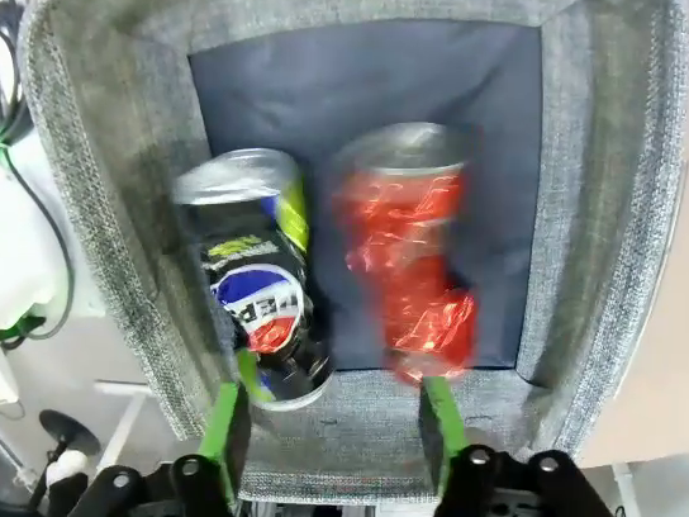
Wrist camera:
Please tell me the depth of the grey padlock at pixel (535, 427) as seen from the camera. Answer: I'd need a view that shows the grey padlock, and this one doesn't.
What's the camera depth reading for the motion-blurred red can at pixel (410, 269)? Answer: approximately 0.203 metres
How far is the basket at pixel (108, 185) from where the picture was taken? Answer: approximately 0.167 metres
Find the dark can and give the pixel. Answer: (252, 275)
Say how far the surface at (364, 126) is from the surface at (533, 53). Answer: approximately 0.084 metres
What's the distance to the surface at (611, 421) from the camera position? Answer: approximately 0.309 metres
